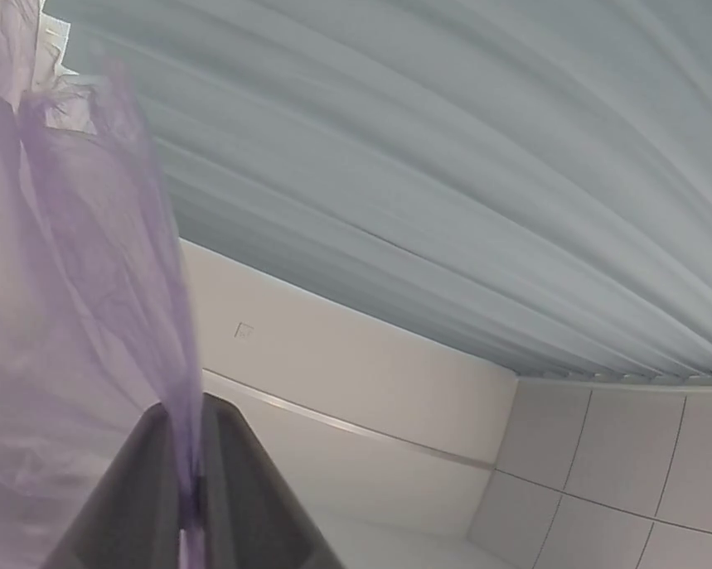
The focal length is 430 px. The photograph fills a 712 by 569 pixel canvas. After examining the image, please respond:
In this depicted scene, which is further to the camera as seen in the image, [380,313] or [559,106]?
[380,313]

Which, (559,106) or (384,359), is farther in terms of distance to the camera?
(384,359)

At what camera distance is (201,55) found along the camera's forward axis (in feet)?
2.121

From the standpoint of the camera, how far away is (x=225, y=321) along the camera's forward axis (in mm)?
2275

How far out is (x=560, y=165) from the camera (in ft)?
2.671

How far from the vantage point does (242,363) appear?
231.3 centimetres

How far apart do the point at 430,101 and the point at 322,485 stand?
7.590 ft

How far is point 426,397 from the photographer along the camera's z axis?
2.709 metres

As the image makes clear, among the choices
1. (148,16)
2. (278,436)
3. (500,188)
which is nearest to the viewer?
(148,16)

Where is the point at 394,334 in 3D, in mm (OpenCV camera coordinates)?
(222, 286, 2625)

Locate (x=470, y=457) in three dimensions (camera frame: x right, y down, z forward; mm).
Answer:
(756, 1084, 2832)

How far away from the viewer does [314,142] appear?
0.911m

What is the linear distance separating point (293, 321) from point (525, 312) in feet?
3.940

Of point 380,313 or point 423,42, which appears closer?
point 423,42

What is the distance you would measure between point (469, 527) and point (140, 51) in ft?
10.471

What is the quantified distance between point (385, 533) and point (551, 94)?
2626mm

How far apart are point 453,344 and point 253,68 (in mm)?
2217

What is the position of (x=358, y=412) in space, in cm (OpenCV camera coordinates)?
(3.6, 72.3, 255.0)

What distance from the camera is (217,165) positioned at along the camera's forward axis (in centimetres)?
110.6

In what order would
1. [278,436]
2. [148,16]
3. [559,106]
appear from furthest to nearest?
[278,436] > [559,106] > [148,16]

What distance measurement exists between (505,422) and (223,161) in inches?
102.24

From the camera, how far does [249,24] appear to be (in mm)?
540

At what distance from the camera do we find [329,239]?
4.821 ft
